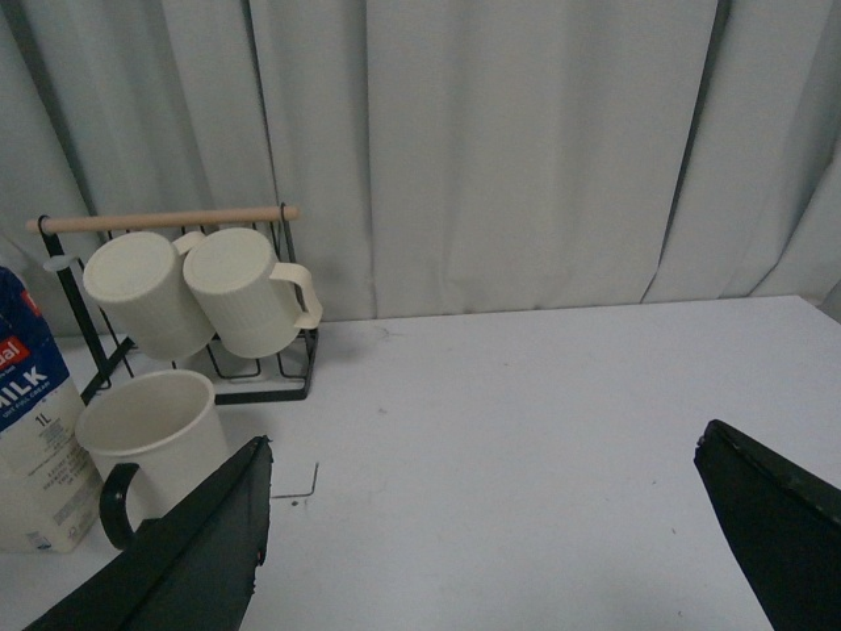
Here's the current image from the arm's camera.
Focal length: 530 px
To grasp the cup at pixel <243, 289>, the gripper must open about 8.3 cm.
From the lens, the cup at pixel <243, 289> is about 41.5 cm away.
